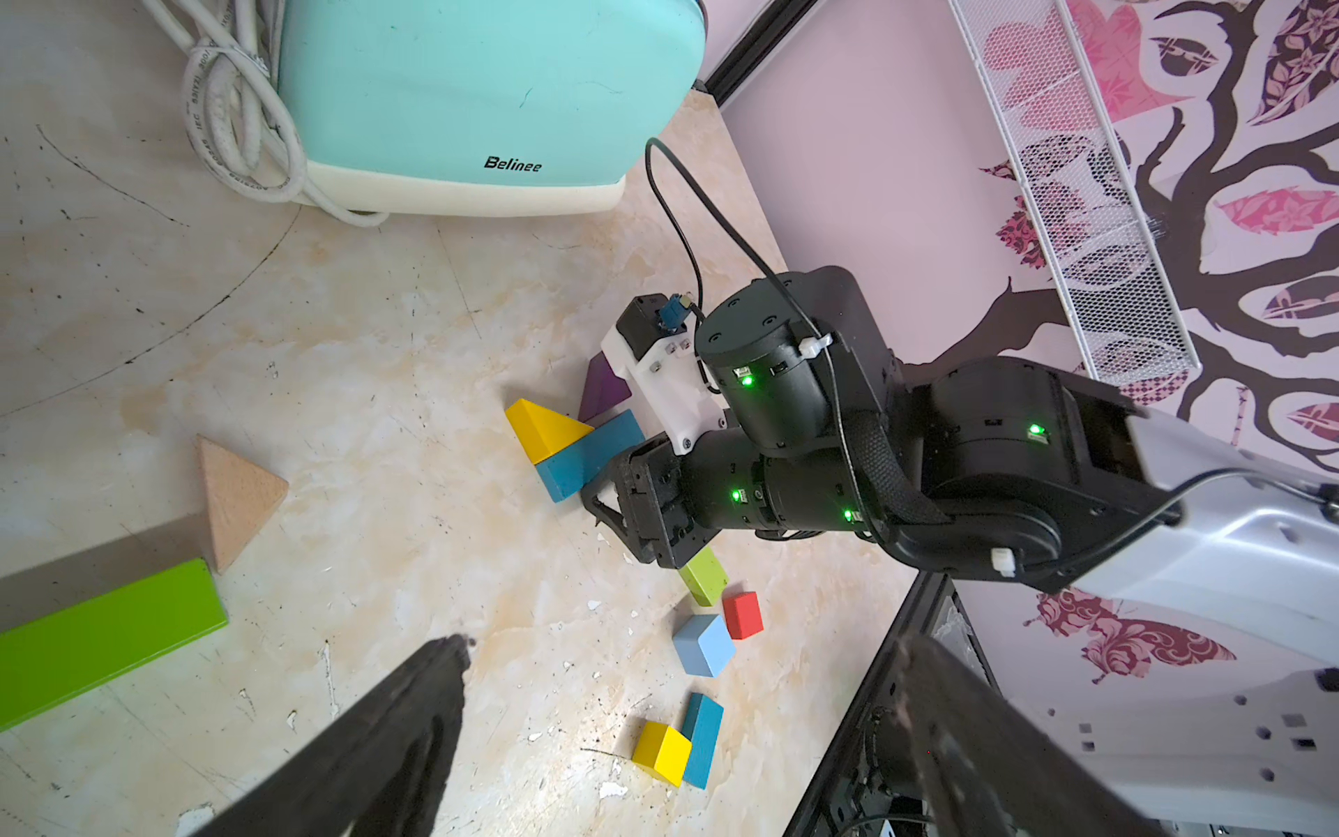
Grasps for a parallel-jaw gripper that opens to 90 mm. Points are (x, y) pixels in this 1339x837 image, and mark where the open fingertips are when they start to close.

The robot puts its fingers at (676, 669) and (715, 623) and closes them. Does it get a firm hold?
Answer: Yes

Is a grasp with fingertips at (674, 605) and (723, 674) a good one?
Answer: Yes

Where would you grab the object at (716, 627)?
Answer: [[690, 596], [705, 693]]

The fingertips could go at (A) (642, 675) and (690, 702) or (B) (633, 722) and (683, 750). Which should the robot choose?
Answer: B

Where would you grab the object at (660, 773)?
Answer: [[644, 692], [663, 814]]

